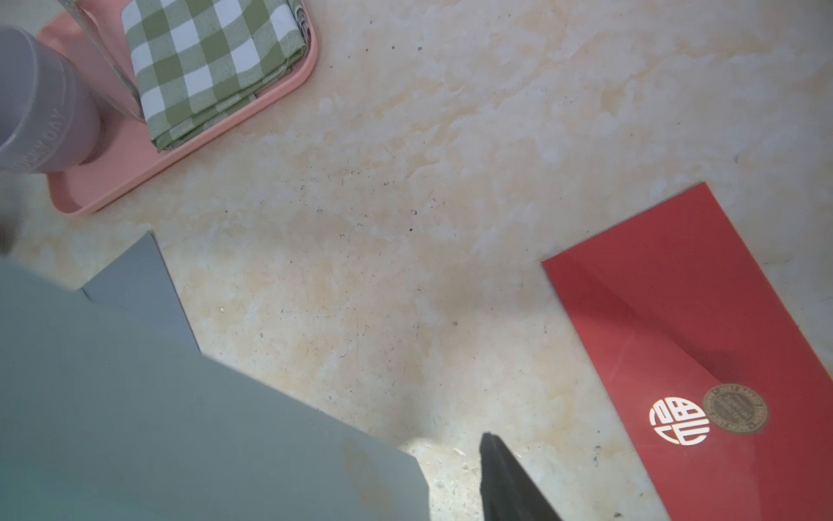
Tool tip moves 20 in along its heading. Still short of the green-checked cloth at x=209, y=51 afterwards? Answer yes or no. No
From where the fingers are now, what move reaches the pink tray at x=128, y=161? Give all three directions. 10.7 in to the left, 2.2 in up and 9.1 in forward, relative to the hand.
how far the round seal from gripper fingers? Close to 8.2 in.
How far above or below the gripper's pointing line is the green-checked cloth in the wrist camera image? Approximately 5.5 in up.
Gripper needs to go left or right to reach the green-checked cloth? Confirmed: left.
